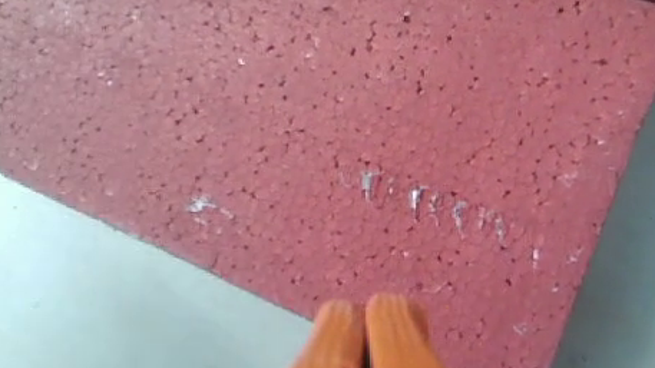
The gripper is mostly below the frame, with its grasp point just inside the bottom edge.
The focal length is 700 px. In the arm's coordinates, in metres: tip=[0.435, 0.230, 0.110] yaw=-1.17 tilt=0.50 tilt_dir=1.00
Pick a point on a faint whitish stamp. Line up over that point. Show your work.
Faint whitish stamp: pixel (439, 208)
Going straight down, the gripper lands at: (446, 299)
Error right in the image ≈ -0.003 m
Error up in the image ≈ 0.024 m
Image right, in the arm's axes = (cos(yaw), sin(yaw)) = (cos(-1.17), sin(-1.17)) = (0.390, -0.921)
Image up, in the arm's axes = (-sin(yaw), cos(yaw)) = (0.921, 0.390)
Move = error right · image right + error up · image up = -0.003 · (0.390, -0.921) + 0.024 · (0.921, 0.390) = (0.021, 0.012) m
New position = tip + move = (0.435, 0.230) + (0.021, 0.012) = (0.456, 0.242) m
Length of the move = √(0.021² + 0.012²) = 0.024 m
Already lined up (within 0.02 m)? 0.024 ≥ 0.02, so no
